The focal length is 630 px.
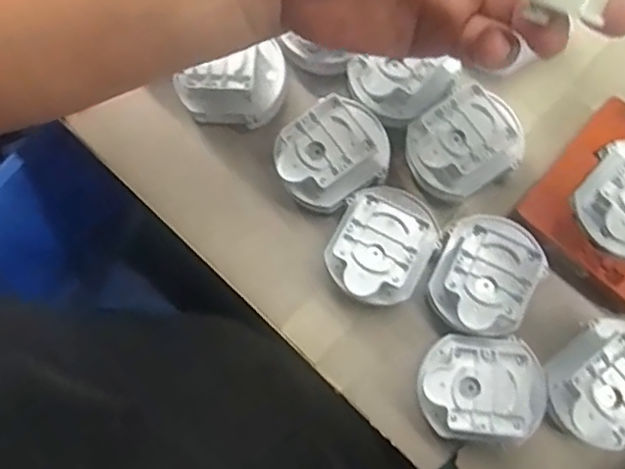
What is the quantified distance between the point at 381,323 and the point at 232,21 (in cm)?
20.1

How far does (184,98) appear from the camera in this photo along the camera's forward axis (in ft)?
1.337

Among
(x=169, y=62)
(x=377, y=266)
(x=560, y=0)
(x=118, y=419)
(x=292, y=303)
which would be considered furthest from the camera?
(x=292, y=303)

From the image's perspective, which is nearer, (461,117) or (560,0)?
(560,0)

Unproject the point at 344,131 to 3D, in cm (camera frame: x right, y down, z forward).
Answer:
(1.9, -6.0, 37.1)

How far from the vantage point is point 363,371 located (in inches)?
15.22

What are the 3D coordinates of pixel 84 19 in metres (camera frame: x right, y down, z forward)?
(-0.102, -0.096, 0.286)

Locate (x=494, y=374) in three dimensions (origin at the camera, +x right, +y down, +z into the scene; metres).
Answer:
(0.098, 0.076, 0.339)

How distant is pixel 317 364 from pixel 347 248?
0.082 metres

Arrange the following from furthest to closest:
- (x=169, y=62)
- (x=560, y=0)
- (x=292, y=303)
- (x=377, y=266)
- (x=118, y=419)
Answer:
(x=292, y=303)
(x=377, y=266)
(x=169, y=62)
(x=118, y=419)
(x=560, y=0)

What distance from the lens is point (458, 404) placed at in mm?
339

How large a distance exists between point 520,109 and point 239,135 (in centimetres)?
18.8

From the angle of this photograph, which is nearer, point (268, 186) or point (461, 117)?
point (461, 117)

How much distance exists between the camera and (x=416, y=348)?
381 mm

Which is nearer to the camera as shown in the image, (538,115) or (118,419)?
(118,419)

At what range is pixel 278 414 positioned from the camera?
0.360 metres

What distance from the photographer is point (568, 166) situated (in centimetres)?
38.1

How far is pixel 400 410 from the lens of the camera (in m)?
0.379

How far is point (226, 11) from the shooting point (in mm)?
276

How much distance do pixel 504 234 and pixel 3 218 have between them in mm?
523

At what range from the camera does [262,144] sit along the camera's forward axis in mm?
424

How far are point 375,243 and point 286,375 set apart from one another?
0.334 ft

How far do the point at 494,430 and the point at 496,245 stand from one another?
100 millimetres
